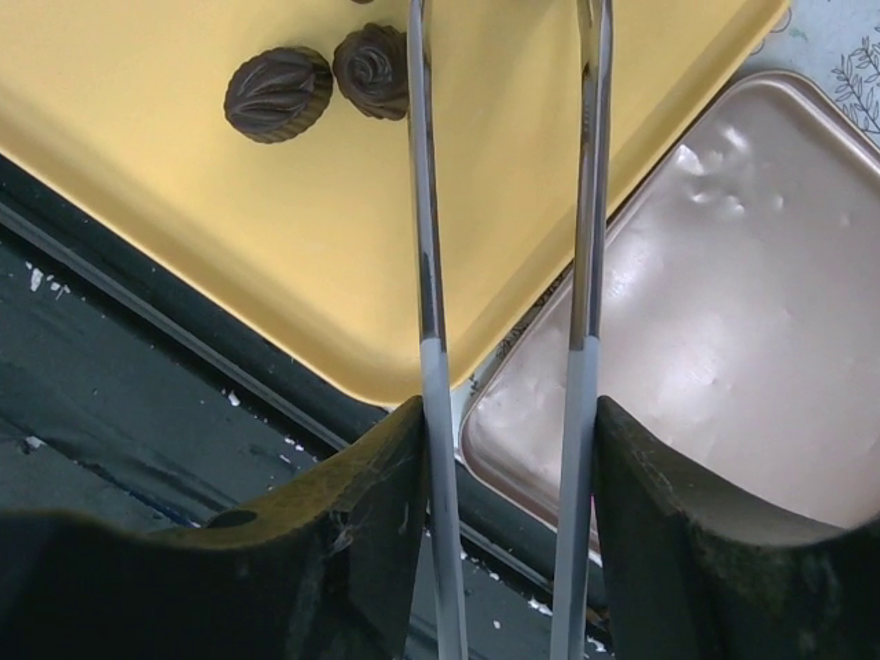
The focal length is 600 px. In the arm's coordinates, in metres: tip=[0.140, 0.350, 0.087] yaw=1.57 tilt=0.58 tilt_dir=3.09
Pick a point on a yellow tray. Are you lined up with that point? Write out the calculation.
Yellow tray: pixel (84, 83)
Spot straight below the gripper: (505, 333)
Error right in the picture ≈ -0.137 m
Error up in the picture ≈ 0.085 m
Picture right, in the arm's axes = (cos(yaw), sin(yaw)) = (cos(1.57), sin(1.57)) = (0.001, 1.000)
Picture up, in the arm's axes = (-sin(yaw), cos(yaw)) = (-1.000, 0.001)
Move = error right * picture right + error up * picture up = -0.137 * (0.001, 1.000) + 0.085 * (-1.000, 0.001) = (-0.085, -0.137) m
Target = tip + move = (0.140, 0.350) + (-0.085, -0.137) = (0.055, 0.213) m
Distance to move = sqrt((-0.085)^2 + (-0.137)^2) = 0.161 m
Lined up (within 0.02 m)? 0.161 >= 0.02, so no
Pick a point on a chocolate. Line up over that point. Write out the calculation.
Chocolate: pixel (278, 92)
Spot straight below the gripper: (505, 333)
Error right in the picture ≈ -0.070 m
Error up in the picture ≈ 0.080 m
Picture right, in the arm's axes = (cos(yaw), sin(yaw)) = (cos(1.57), sin(1.57)) = (0.001, 1.000)
Picture up, in the arm's axes = (-sin(yaw), cos(yaw)) = (-1.000, 0.001)
Move = error right * picture right + error up * picture up = -0.070 * (0.001, 1.000) + 0.080 * (-1.000, 0.001) = (-0.080, -0.070) m
Target = tip + move = (0.140, 0.350) + (-0.080, -0.070) = (0.060, 0.280) m
Distance to move = sqrt((-0.080)^2 + (-0.070)^2) = 0.106 m
Lined up already (within 0.02 m)? 0.106 >= 0.02, so no
